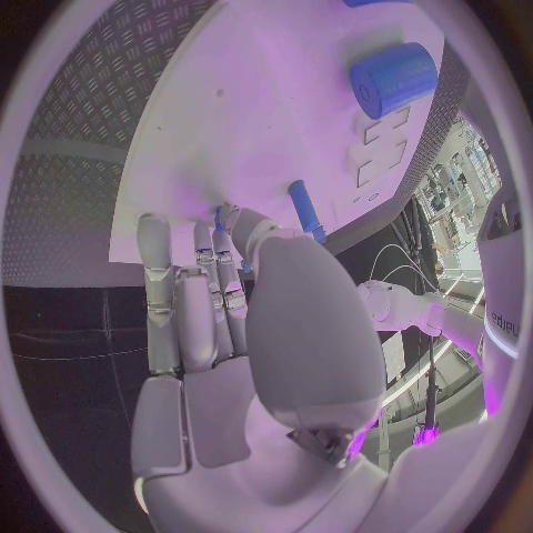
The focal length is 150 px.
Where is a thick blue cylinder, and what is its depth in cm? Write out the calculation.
Location: (308, 217)
Opposite edges: (295, 183), (313, 230)
Span in the image = sqrt((313 - 295)^2 + (230 - 183)^2) = 50 px
Physical span: about 4.1 cm
Depth = focal length * physical span / span in the image = 150 * 4.1 / 50 = 12.3 cm
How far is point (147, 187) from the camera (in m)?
0.09
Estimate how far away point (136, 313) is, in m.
0.57
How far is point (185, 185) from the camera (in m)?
0.10
